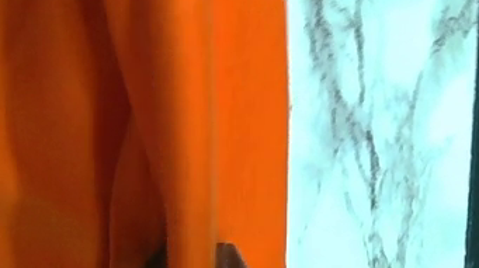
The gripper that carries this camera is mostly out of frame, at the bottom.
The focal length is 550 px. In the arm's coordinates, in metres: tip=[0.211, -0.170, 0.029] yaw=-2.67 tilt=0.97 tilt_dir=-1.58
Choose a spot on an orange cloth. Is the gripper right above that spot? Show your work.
Orange cloth: at (191, 195)
Spot straight below the gripper: (181, 251)
Error right in the picture ≈ -0.017 m
Error up in the picture ≈ 0.019 m
Picture right, in the arm's axes = (cos(yaw), sin(yaw)) = (cos(-2.67), sin(-2.67)) = (-0.891, -0.454)
Picture up, in the arm's axes = (-sin(yaw), cos(yaw)) = (0.454, -0.891)
Move = error right · picture right + error up · picture up = -0.017 · (-0.891, -0.454) + 0.019 · (0.454, -0.891) = (0.024, -0.009) m
Goal = tip + move = (0.211, -0.170) + (0.024, -0.009) = (0.235, -0.179) m
Distance to move = √(0.024² + (-0.009)²) = 0.026 m
Lined up (within 0.02 m)? 0.026 ≥ 0.02, so no
